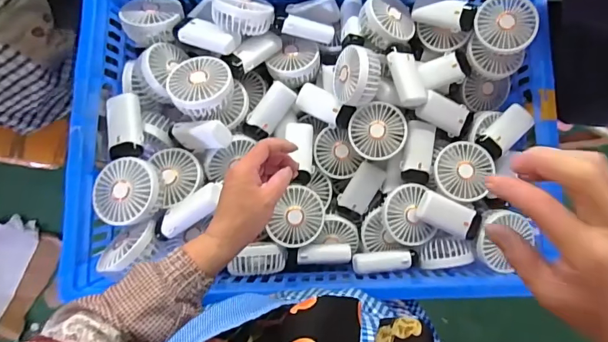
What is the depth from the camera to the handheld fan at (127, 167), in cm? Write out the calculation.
Edge pixels: (136, 95), (114, 228)
True size parallel to the image plane ≈ 18.8 cm
Apparent size = √((136 − 114)² + (228 − 95)²) = 135 px
Focal length ≈ 420 px
Distance from the camera = focal length × true size ÷ apparent size = 420 × 18.8 ÷ 135 = 58.5 cm
